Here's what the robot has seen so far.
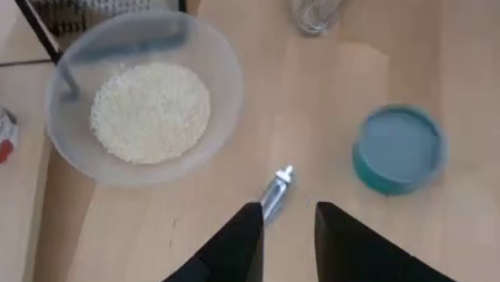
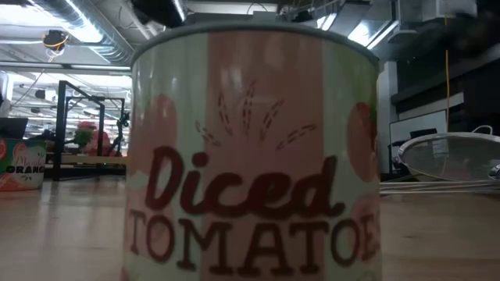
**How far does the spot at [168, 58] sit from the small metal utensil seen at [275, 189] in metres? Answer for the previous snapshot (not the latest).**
About 0.161 metres.

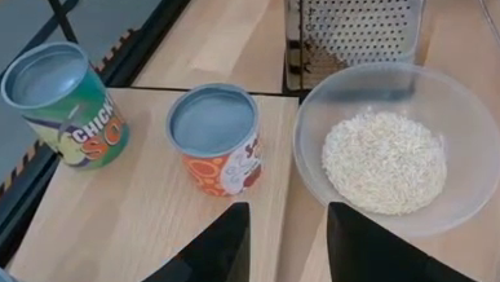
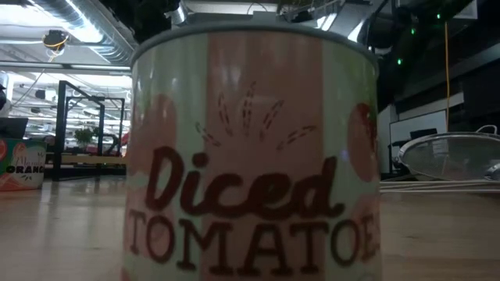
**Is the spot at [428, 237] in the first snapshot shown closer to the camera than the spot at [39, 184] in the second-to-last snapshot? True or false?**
True.

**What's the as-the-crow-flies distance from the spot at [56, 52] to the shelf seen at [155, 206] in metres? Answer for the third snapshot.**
About 0.138 metres.

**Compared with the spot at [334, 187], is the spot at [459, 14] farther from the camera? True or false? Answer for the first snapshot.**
True.

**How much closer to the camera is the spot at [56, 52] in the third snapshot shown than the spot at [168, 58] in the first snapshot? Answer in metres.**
0.075 metres.

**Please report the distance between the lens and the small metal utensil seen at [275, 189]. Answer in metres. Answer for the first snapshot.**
About 0.322 metres.

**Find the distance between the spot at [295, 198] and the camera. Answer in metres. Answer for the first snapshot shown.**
About 0.335 metres.

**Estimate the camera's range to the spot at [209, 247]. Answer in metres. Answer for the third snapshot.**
About 0.077 metres.

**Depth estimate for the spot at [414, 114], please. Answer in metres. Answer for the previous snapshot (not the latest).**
About 0.380 metres.

